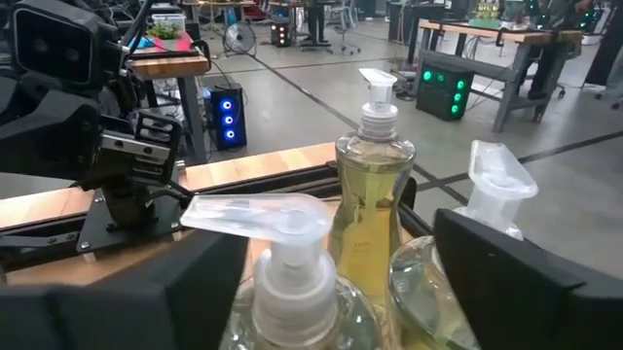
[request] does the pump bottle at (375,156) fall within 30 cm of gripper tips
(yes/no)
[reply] yes
